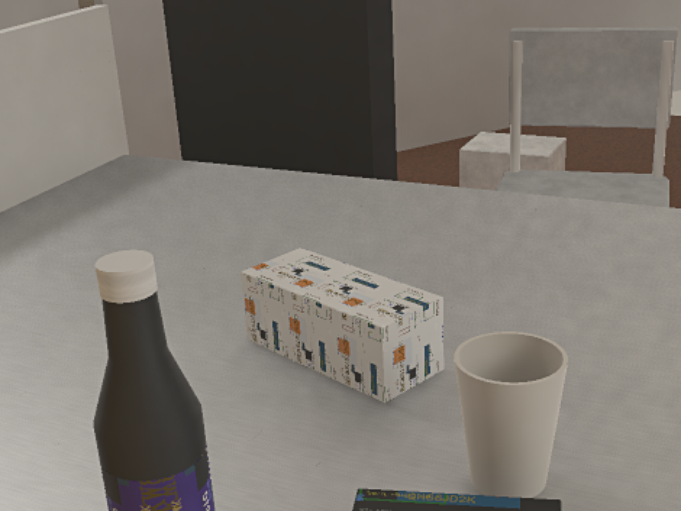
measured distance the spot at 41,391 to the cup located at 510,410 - 429 mm.
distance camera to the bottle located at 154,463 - 531 mm.
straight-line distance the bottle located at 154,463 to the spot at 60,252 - 688 mm.
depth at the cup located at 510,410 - 650 mm.
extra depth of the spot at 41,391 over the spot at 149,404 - 340 mm.
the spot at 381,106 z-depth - 2257 mm.
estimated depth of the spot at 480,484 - 694 mm.
